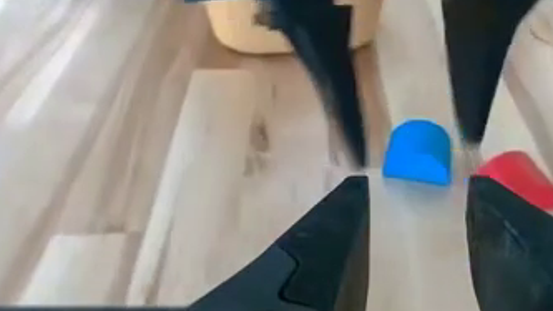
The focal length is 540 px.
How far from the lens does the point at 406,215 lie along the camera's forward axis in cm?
27.5

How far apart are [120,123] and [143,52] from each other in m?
0.081

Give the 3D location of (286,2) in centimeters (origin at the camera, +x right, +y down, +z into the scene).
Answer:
(0.4, -5.3, 18.7)

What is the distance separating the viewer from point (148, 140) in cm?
33.2

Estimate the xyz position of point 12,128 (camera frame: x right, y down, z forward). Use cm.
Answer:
(-15.2, -1.7, 34.7)

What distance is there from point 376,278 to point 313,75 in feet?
0.332

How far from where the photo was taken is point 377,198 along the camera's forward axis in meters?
0.286

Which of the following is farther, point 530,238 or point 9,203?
point 9,203

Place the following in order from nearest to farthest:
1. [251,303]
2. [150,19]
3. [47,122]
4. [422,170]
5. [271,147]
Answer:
[251,303]
[422,170]
[271,147]
[47,122]
[150,19]

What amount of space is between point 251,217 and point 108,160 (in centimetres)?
9.3

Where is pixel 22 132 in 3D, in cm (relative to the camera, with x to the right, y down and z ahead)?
(-14.6, -1.5, 34.4)

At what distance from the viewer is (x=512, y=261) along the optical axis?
7.7 centimetres

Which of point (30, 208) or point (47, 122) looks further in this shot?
point (47, 122)

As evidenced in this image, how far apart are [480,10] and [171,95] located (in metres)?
0.215

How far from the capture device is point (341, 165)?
30.6 centimetres

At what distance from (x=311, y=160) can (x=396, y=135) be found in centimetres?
5.0

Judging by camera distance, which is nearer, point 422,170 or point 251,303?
point 251,303

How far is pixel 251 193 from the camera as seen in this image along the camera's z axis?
294 millimetres

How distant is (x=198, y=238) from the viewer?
0.903 feet

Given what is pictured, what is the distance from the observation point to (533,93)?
1.133ft

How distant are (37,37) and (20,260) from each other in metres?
0.211

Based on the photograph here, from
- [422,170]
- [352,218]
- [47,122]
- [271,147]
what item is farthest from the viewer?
[47,122]

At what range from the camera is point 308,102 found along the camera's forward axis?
35.0cm
